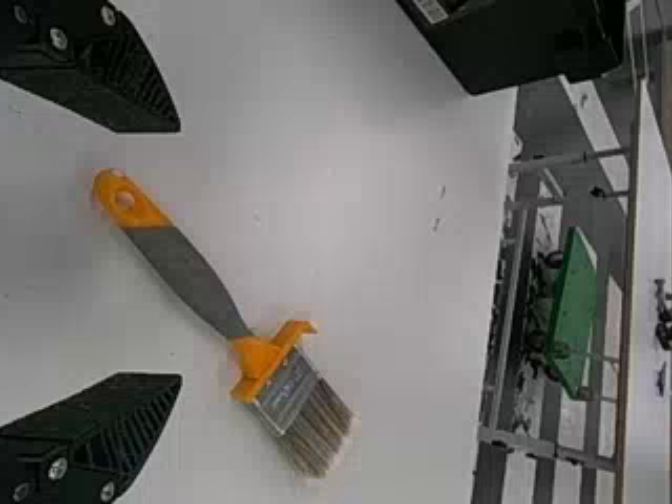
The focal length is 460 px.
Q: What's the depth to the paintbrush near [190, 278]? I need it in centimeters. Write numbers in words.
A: Twenty-four centimetres
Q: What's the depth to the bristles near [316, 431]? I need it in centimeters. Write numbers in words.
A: Thirty centimetres
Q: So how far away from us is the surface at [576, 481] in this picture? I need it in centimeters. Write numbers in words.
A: Three hundred centimetres
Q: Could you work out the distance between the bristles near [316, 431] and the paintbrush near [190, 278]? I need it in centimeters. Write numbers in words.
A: Fourteen centimetres
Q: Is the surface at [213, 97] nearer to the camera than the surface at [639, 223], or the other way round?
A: The surface at [213, 97]
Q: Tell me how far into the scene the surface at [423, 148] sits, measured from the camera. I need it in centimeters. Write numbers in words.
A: Forty-four centimetres
